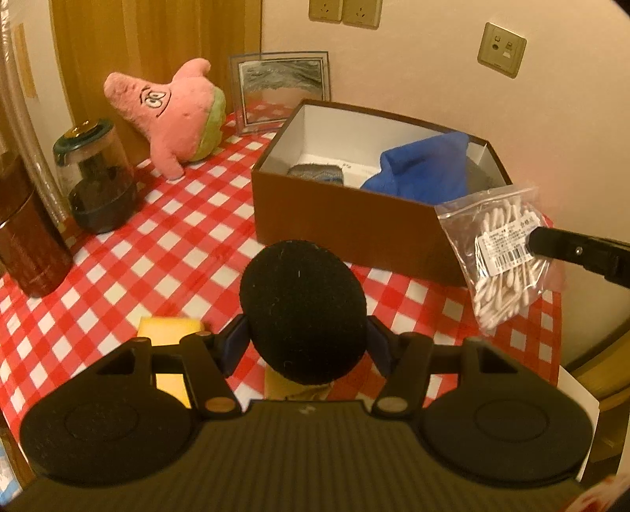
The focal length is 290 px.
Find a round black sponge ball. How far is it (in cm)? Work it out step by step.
Location: (302, 303)
Edges: (284, 241), (328, 382)
Span in pixels = √((328 - 284)² + (382 - 241)²) = 148 px
True span ≈ 7.7 cm
Distance from the camera = focal length · true span / span in pixels = 290 · 7.7 / 148 = 15.1 cm
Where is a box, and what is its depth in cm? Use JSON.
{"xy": [366, 228], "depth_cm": 32.2}
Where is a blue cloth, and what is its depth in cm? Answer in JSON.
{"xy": [425, 171], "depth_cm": 42.5}
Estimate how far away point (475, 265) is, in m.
0.182
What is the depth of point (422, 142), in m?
0.421
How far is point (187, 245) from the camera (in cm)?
37.9
